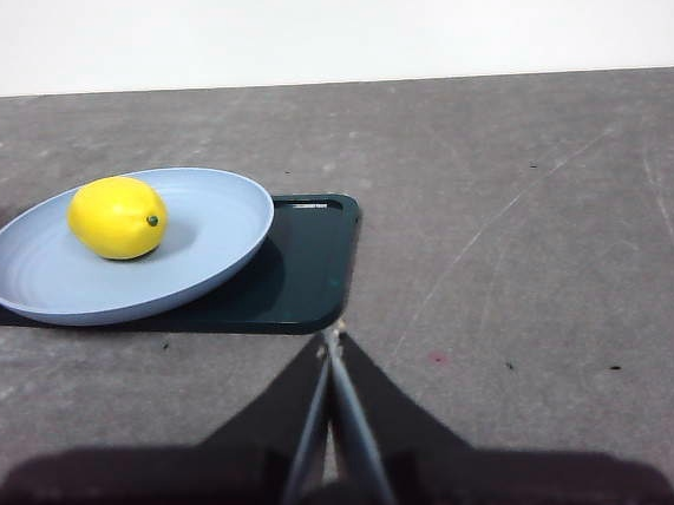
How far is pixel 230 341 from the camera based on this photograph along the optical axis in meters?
0.316

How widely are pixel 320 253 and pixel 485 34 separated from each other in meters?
0.463

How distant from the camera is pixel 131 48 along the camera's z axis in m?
0.733

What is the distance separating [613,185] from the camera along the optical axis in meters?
0.437

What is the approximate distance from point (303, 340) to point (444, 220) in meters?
0.162

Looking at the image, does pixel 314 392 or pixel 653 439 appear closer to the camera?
pixel 314 392

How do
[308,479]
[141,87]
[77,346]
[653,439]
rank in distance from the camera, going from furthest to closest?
[141,87]
[77,346]
[653,439]
[308,479]

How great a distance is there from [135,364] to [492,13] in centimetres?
60.3

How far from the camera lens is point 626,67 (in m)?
0.692

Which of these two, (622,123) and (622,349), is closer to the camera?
(622,349)

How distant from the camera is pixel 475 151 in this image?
20.22 inches

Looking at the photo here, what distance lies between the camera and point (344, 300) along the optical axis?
0.336 meters

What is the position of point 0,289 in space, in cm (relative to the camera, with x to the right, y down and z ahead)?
(-20.7, 2.3, 32.8)

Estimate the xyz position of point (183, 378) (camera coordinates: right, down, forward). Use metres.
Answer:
(-0.085, 0.069, 0.295)

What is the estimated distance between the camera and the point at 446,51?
0.700m

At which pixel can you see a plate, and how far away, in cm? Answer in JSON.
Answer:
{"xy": [197, 256], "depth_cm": 37.5}

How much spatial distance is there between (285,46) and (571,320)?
1.812 ft

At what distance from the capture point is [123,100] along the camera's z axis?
728mm
